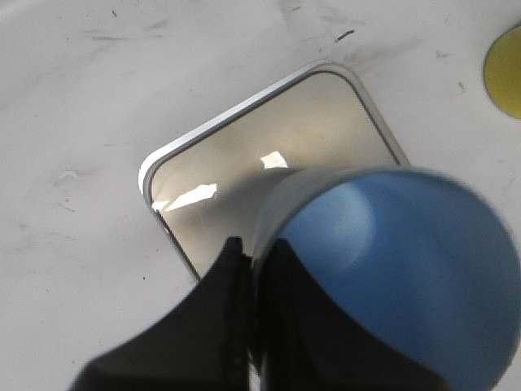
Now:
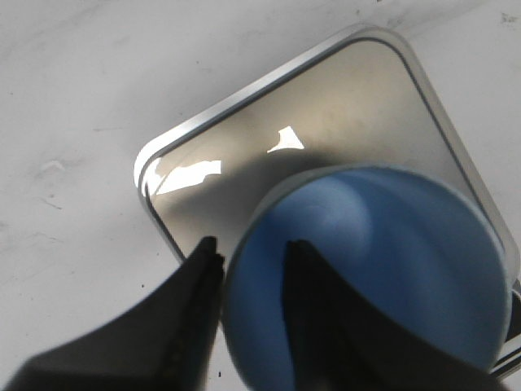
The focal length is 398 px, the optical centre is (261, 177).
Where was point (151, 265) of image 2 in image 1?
[150, 259]
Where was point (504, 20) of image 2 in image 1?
[438, 56]
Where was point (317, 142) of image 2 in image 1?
[290, 152]
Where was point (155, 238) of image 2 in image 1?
[154, 236]
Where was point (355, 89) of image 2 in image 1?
[316, 110]
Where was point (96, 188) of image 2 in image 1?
[105, 194]
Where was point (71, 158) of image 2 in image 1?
[84, 169]
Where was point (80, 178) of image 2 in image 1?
[92, 186]
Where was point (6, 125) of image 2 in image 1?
[30, 142]
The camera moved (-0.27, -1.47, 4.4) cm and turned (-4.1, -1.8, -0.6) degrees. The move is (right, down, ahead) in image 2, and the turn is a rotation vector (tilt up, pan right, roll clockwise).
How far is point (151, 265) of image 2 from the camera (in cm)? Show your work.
Match in image 1: (150, 259)
Lens distortion: small
Without the rotation = (150, 259) rotated by (4.1, 1.8, 0.6) degrees = (164, 228)
Parallax in y = 228 - 265 = -37 px
Pixels from centre = 228 - 177 = 51 px
Depth = (focal length · move down - pixels from centre · move ahead) / parallax = (398 · (-1.47) - 51 · 4.4) / (-37) = (-585.06 - 224.4) / (-37) = -809.46 / (-37) = 21.9 cm
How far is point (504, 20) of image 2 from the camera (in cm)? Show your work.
Match in image 1: (438, 56)
Lens distortion: small
Without the rotation = (438, 56) rotated by (4.1, 1.8, 0.6) degrees = (459, 24)
Parallax in x = 459 - 504 = -45 px
Pixels from centre = 459 - 261 = 198 px
Depth = (focal length · move right - pixels from centre · move ahead) / parallax = (398 · (-0.27) - 198 · 4.4) / (-45) = (-107.46 - 871.2) / (-45) = -978.66 / (-45) = 21.7 cm
